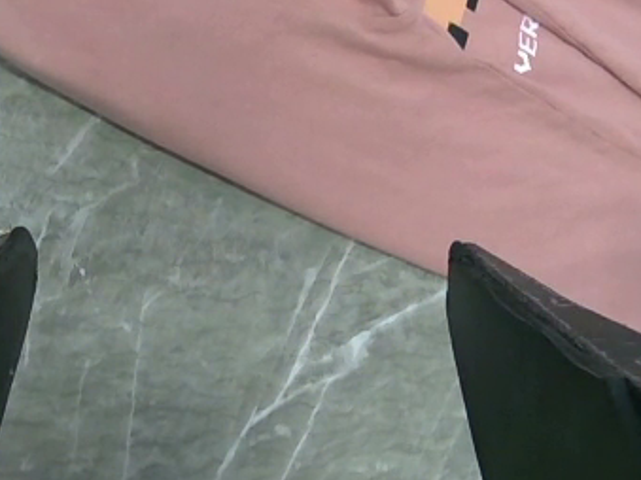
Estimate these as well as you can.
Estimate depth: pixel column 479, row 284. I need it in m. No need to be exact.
0.13
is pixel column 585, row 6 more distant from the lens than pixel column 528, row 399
Yep
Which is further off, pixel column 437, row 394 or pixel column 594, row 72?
pixel column 594, row 72
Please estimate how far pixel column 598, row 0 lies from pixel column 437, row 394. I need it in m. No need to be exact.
0.26
